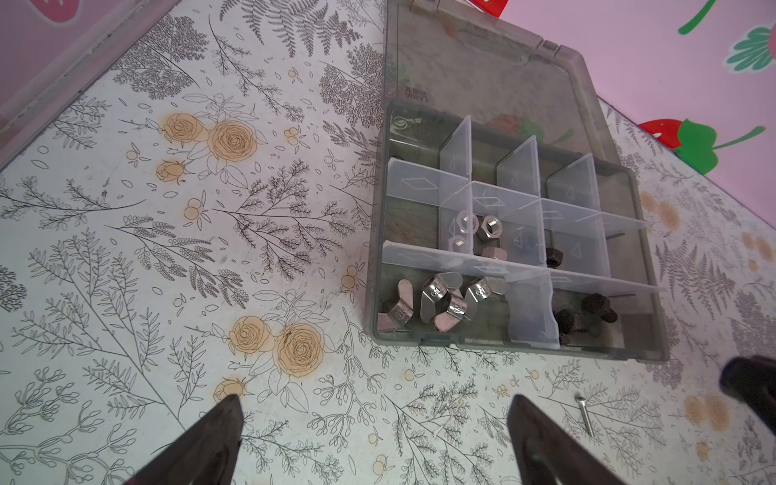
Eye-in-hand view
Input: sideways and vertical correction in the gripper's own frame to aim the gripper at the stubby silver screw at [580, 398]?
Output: You'd move 0.203 m right and 0.158 m down.
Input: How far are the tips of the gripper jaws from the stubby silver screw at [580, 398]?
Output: That's about 0.283 m.
